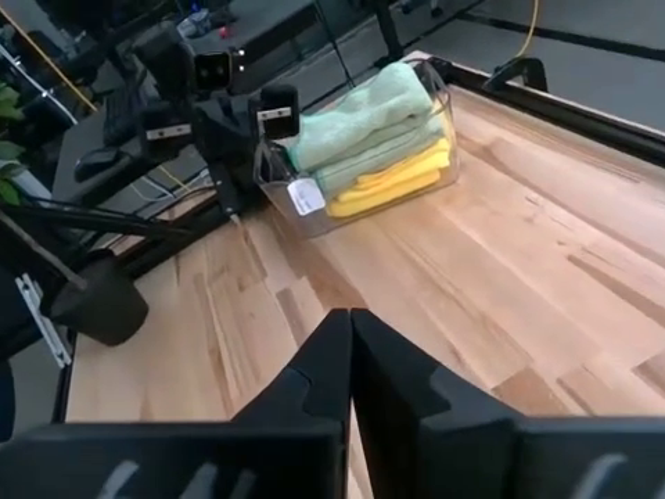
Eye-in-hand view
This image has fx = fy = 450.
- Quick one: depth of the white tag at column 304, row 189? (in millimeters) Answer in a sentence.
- Along the camera's viewing axis, the white tag at column 304, row 189 is 561 mm out.
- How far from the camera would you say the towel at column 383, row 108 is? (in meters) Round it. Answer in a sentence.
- The distance from the camera to the towel at column 383, row 108 is 0.54 m.
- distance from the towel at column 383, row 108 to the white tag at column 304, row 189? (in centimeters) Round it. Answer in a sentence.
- The real-world distance between the towel at column 383, row 108 and the white tag at column 304, row 189 is approximately 13 cm.
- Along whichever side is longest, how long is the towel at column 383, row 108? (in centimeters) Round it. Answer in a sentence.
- The physical length of the towel at column 383, row 108 comes to roughly 18 cm.
